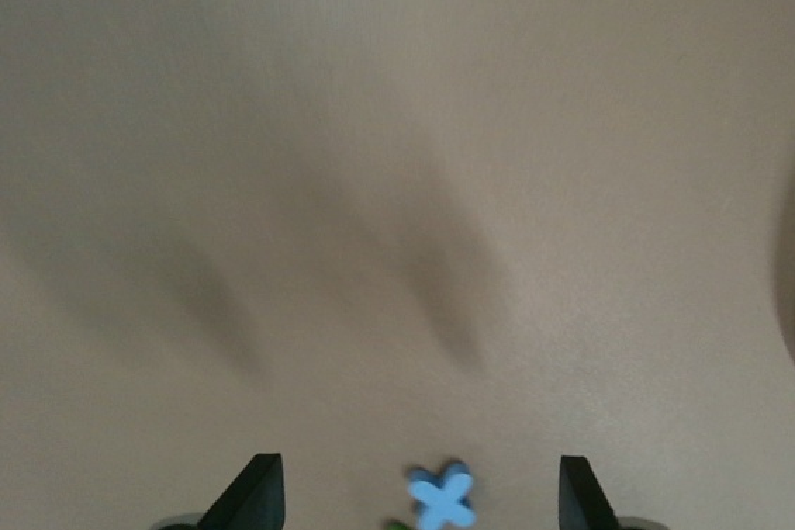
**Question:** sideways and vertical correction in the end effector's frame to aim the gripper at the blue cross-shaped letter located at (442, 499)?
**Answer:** 0.5 cm right; 2.5 cm down

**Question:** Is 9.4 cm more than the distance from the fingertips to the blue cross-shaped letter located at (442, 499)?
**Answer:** yep

